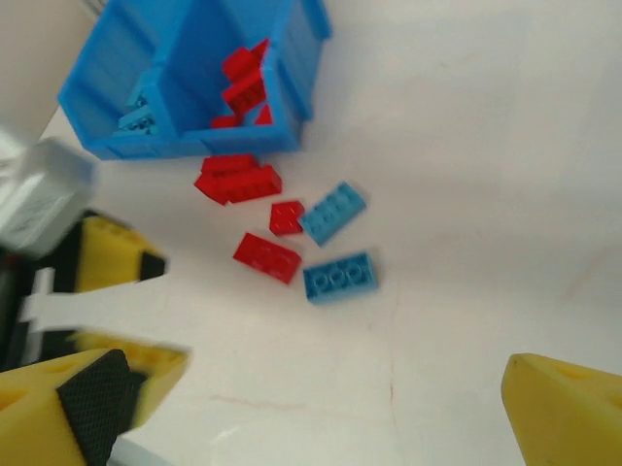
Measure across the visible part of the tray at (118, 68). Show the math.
True size ~ 31.6 cm
Edges: (66, 80), (315, 80)
Apparent size = 315 - 66 = 249 px
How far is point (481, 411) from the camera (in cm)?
28.8
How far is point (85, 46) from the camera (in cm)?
50.0
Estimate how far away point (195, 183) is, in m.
0.443
